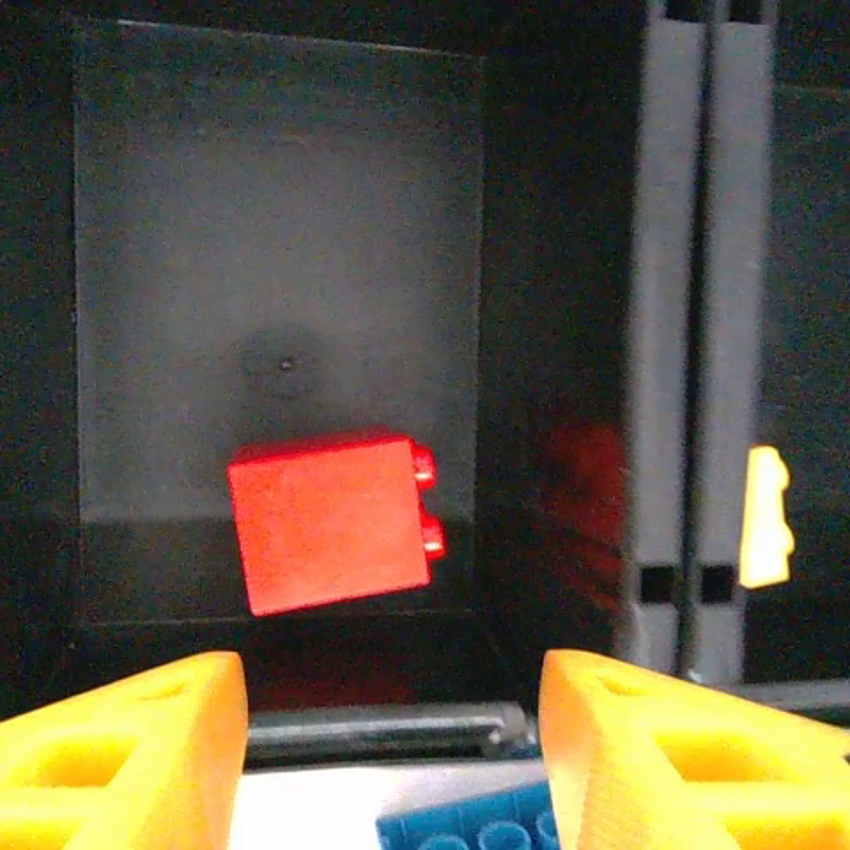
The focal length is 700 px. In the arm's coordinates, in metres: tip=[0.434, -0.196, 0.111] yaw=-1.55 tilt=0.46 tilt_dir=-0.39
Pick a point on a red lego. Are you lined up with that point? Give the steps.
Red lego: at (330, 523)
Spot straight below the gripper: (341, 588)
Offset right in the picture ≈ -0.002 m
Offset up in the picture ≈ 0.013 m
Picture right, in the arm's axes = (cos(yaw), sin(yaw)) = (cos(-1.55), sin(-1.55)) = (0.021, -1.000)
Picture up, in the arm's axes = (-sin(yaw), cos(yaw)) = (1.000, 0.021)
Move = offset right × picture right + offset up × picture up = -0.002 × (0.021, -1.000) + 0.013 × (1.000, 0.021) = (0.013, 0.002) m
Goal = tip + move = (0.434, -0.196) + (0.013, 0.002) = (0.447, -0.194) m
Length of the move = √(0.013² + 0.002²) = 0.013 m
Lined up (within 0.02 m)? 0.013 < 0.02, so yes
